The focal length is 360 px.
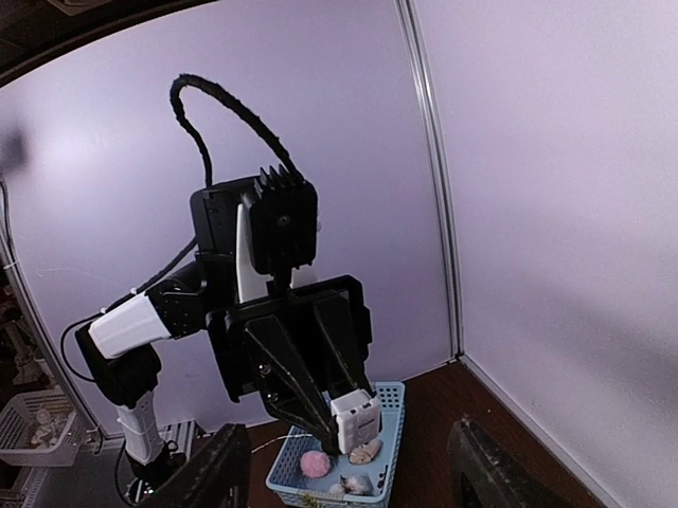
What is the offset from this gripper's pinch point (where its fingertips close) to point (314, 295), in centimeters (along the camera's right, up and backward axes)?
(-1.9, 2.9, -11.8)

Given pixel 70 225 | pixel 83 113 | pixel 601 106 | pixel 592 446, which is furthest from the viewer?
pixel 70 225

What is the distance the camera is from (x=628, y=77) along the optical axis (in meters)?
0.29

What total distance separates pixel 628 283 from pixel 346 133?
575mm

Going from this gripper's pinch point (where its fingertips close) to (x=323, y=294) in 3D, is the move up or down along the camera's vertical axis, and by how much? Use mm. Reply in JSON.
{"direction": "up", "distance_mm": 29}

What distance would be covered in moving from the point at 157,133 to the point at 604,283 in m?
0.81

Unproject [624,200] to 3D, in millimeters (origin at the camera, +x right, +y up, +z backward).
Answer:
(348, 64, -350)

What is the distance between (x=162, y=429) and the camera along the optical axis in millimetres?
785

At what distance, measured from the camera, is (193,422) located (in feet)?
2.63

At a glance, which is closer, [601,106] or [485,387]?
[601,106]

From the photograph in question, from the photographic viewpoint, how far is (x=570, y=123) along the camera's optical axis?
40.2cm

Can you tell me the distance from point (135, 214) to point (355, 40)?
1.884 feet

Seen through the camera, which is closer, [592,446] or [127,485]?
[592,446]

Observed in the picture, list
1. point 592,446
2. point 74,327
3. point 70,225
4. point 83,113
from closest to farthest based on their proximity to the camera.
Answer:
point 592,446 → point 83,113 → point 70,225 → point 74,327

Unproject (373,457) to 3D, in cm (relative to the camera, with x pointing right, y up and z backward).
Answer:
(5.7, -40.1, -62.1)

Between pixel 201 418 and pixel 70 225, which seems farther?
pixel 201 418

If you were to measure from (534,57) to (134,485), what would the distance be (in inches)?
43.92

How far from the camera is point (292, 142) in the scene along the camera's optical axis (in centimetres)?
68.7

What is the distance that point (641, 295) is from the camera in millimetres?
348

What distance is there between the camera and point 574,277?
1.541 feet

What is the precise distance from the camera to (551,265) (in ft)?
1.70

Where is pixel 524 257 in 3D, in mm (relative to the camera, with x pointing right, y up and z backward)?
(321, -11, -584)

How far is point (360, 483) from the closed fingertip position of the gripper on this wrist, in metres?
0.58

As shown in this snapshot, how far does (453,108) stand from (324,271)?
1.443ft

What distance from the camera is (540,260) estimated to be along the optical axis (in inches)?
21.38

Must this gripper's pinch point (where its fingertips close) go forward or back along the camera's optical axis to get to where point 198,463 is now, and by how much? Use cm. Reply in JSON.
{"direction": "back", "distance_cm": 2.4}

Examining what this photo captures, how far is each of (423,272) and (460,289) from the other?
106mm
